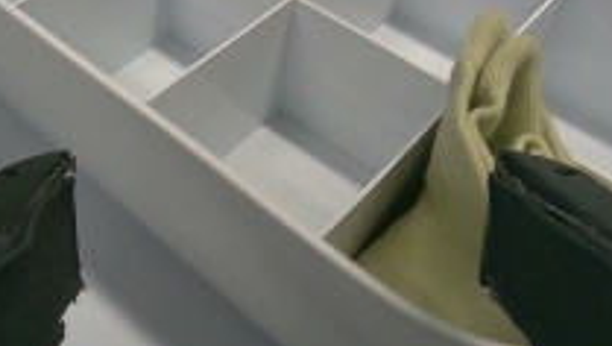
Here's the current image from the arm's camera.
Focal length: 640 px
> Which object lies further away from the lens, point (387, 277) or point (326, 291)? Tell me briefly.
Between point (387, 277) and point (326, 291), the more distant from the lens is point (387, 277).
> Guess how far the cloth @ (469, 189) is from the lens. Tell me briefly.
From the viewpoint of this photo, the cloth @ (469, 189) is 151 mm away.
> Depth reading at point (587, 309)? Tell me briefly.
Point (587, 309) is at a depth of 80 mm.
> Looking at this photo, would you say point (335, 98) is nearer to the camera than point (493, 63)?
no
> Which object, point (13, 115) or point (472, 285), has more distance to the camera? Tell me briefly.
Given point (13, 115) and point (472, 285), the farther one from the lens is point (13, 115).
